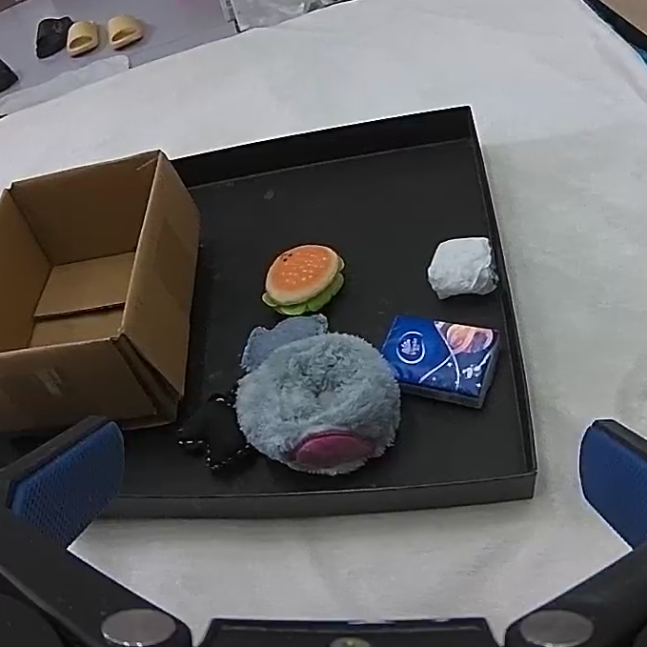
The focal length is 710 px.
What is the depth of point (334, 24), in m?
0.866
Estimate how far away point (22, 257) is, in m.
0.557
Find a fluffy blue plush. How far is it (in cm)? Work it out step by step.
Position in the image: (316, 396)
Edges: (240, 378), (400, 414)
Size in the image = sqrt((400 - 240)^2 + (414 - 378)^2) = 164 px
Real size ≈ 9.8 cm
Depth = focal length * real size / size in the image = 710 * 9.8 / 164 = 42.4 cm
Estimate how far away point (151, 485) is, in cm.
43.8
